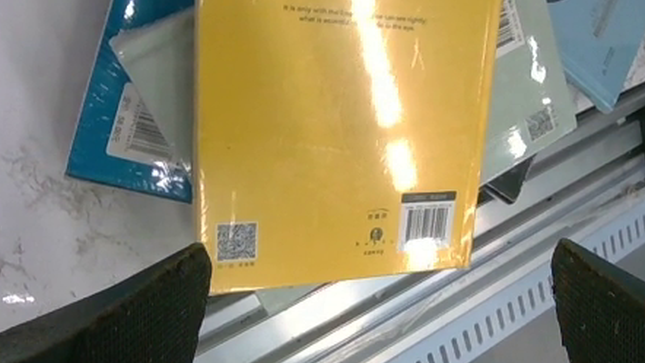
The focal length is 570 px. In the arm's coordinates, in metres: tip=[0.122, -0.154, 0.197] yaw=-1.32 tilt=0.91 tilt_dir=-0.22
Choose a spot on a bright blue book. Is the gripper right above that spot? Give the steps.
Bright blue book: pixel (120, 150)
Where the gripper would land: (241, 201)
Error right in the image: about -0.046 m
Error up in the image: about 0.023 m
Image right, in the arm's axes = (cos(yaw), sin(yaw)) = (cos(-1.32), sin(-1.32)) = (0.248, -0.969)
Image up, in the arm's axes = (-sin(yaw), cos(yaw)) = (0.969, 0.248)
Move = error right * image right + error up * image up = -0.046 * (0.248, -0.969) + 0.023 * (0.969, 0.248) = (0.011, 0.050) m
New position = tip + move = (0.122, -0.154) + (0.011, 0.050) = (0.133, -0.104) m
Length of the move = sqrt(0.011^2 + 0.050^2) = 0.051 m
Lined up (within 0.02 m)? 0.051 >= 0.02, so no
